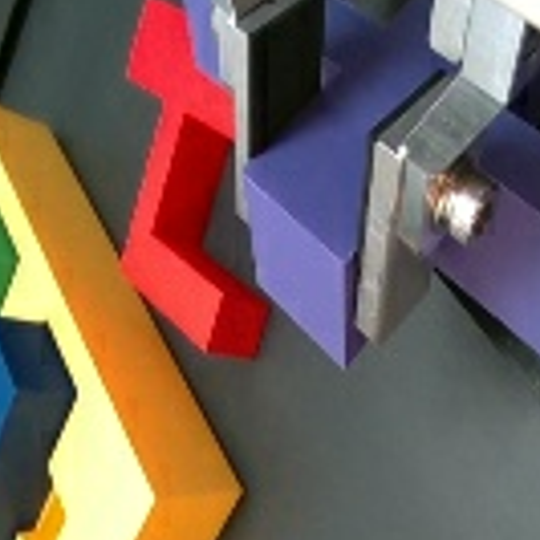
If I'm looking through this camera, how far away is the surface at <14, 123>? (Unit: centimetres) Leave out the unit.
38.0
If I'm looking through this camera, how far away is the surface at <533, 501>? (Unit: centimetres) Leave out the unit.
20.2
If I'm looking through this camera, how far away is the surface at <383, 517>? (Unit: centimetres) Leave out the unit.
23.5
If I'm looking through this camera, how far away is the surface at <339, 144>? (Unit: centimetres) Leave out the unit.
15.6
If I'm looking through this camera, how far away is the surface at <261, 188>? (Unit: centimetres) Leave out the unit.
14.9
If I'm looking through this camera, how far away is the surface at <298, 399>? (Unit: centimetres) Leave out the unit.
26.7
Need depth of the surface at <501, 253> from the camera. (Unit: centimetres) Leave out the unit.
14.9
